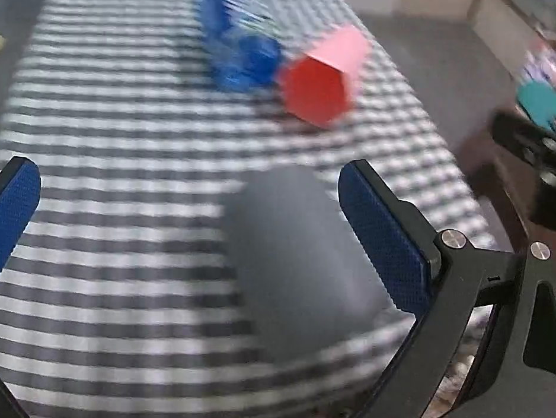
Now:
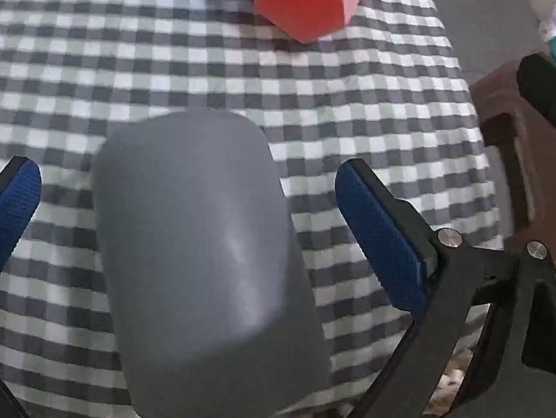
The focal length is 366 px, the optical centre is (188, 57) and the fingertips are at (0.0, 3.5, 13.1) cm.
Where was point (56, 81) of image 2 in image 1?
[155, 168]
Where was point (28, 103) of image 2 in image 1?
[137, 185]
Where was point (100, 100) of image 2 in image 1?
[194, 180]
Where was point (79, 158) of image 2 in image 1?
[191, 220]
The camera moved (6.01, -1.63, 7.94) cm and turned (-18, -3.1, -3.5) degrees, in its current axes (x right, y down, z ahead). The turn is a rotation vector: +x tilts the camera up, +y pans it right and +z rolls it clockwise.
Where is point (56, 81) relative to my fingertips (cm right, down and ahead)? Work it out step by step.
In image 1: (155, 168)
Lens distortion: small
Corrected for the turn = (155, 168) rotated by (18, 3.1, 3.5) degrees = (173, 48)
Shift in x = 173 - 56 = 117 px
Pixels from centre = 173 - 188 = -15 px
Depth = (focal length * move right - pixels from centre * move ahead) / shift = (366 * 6.01 - (-15) * 7.94) / 117 = (2199.66 - (-119.1)) / 117 = 2318.76 / 117 = 19.8 cm
Right of the camera ~ -7.5 cm
Down from the camera ~ 1.3 cm
From the fingertips = (right, down, depth) - fingertips = (-7.5, 1.3, 19.8) - (0.0, 3.5, 13.1) = (-7.5, -2.2, 6.7) cm
Between the fingers? no
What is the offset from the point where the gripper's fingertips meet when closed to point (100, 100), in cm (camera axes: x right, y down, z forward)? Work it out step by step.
In image 1: (194, 180)
Lens distortion: small
Corrected for the turn = (194, 180) rotated by (18, 3.1, 3.5) degrees = (209, 62)
Shift in x = 209 - 100 = 109 px
Pixels from centre = 209 - 188 = 21 px
Depth = (focal length * move right - pixels from centre * move ahead) / shift = (366 * 6.01 - 21 * 7.94) / 109 = (2199.66 - 166.74) / 109 = 2032.92 / 109 = 18.7 cm
Right of the camera = (x - centre x) * depth / focal length = (100 - 188) * 18.7 / 366 = -4.5 cm
Down from the camera = (y - centre y) * depth / focal length = (100 - 57) * 18.7 / 366 = 2.2 cm
From the fingertips = (right, down, depth) - fingertips = (-4.5, 2.2, 18.7) - (0.0, 3.5, 13.1) = (-4.5, -1.3, 5.6) cm
Between the fingers? no
